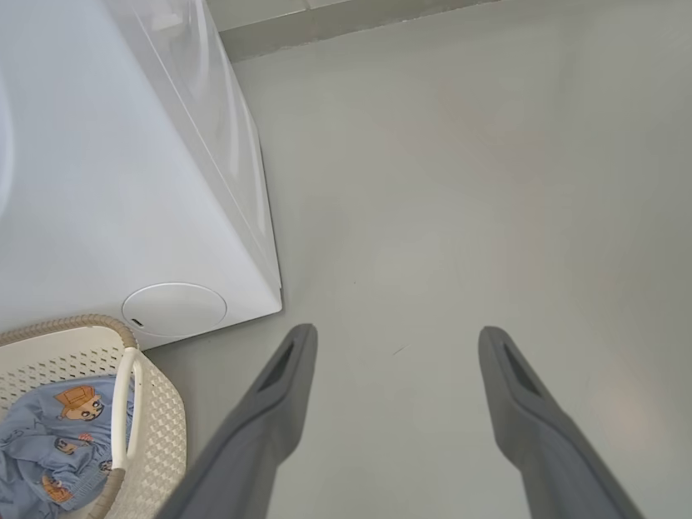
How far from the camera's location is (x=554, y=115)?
678 millimetres

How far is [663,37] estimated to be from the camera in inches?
30.11

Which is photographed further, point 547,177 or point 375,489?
point 547,177

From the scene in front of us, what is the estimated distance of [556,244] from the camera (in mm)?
525

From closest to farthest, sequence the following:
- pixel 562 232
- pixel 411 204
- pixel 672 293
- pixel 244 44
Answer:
pixel 672 293 → pixel 562 232 → pixel 411 204 → pixel 244 44

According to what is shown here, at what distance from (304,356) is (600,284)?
1.653 ft

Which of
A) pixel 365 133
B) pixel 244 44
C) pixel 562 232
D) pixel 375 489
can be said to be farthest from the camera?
pixel 244 44

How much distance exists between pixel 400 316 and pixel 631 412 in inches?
10.50

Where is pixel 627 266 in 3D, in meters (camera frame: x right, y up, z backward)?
(0.352, -0.009, -0.484)

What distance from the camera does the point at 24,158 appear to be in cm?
30.7

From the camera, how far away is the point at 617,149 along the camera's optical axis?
0.606 meters

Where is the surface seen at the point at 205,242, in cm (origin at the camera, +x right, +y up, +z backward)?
(-13.4, 1.5, -40.8)

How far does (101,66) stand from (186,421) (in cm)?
37.3

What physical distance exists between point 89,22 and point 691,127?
791 millimetres

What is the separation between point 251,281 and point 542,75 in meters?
0.673

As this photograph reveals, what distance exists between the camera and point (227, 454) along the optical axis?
0.065 meters

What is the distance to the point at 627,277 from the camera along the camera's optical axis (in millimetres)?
476

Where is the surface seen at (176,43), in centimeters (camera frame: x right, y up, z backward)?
(-15.1, 19.3, -38.1)

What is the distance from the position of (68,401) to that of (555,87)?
0.880 meters

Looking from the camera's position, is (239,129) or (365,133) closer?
(239,129)

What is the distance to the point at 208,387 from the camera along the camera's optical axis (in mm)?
501

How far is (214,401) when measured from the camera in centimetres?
48.9
